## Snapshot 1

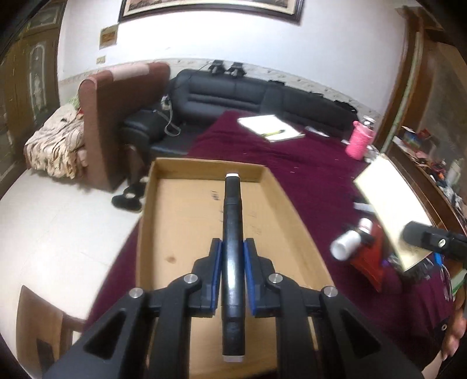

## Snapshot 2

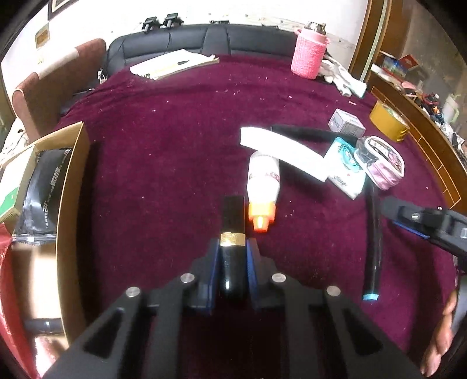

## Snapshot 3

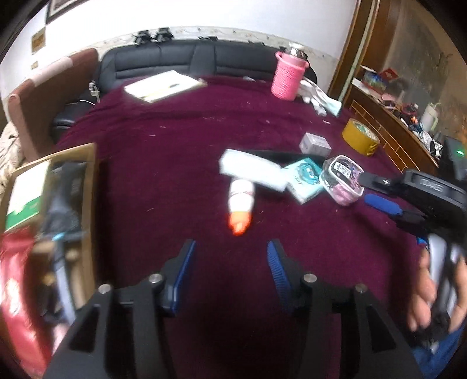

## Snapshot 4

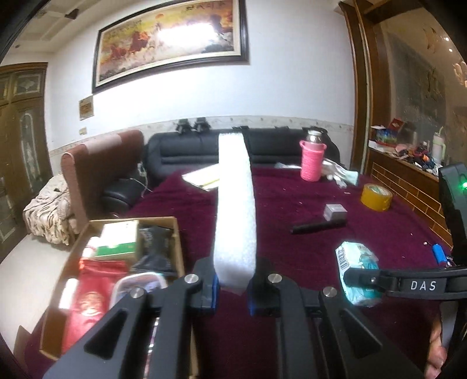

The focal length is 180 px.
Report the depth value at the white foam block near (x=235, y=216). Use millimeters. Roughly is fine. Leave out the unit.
78
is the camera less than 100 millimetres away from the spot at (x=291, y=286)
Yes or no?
yes
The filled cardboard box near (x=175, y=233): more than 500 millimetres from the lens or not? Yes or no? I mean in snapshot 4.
no
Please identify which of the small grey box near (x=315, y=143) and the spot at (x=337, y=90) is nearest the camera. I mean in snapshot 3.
small grey box near (x=315, y=143)
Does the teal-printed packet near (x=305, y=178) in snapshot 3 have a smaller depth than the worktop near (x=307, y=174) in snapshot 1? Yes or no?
yes
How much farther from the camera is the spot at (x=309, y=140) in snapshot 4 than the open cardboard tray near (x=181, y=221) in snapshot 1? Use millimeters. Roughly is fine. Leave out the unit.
348
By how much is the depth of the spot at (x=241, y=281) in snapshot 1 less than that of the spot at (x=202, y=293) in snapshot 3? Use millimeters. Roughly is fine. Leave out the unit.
55
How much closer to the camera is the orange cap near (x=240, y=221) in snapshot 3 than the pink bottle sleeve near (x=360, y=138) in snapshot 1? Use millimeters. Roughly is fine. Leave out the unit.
357
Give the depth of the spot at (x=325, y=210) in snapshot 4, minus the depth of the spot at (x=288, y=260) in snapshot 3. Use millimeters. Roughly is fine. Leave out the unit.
311
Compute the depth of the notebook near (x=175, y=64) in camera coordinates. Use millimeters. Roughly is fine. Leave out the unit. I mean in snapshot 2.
343
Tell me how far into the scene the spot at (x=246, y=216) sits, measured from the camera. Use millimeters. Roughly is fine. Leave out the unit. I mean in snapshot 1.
275
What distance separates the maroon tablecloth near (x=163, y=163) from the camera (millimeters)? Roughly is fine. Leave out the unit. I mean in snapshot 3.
239
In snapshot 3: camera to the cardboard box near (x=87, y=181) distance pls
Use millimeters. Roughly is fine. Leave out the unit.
160
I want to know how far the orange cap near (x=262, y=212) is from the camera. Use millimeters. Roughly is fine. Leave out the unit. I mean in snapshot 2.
124
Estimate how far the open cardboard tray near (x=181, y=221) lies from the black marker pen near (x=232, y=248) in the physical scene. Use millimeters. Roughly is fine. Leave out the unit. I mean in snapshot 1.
149
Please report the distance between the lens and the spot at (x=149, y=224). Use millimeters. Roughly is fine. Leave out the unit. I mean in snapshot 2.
132
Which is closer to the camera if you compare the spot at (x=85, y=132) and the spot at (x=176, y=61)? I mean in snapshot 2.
spot at (x=85, y=132)
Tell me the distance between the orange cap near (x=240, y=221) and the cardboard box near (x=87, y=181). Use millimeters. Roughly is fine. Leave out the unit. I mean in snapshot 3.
185
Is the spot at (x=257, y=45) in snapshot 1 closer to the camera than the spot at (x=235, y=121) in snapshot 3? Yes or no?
no
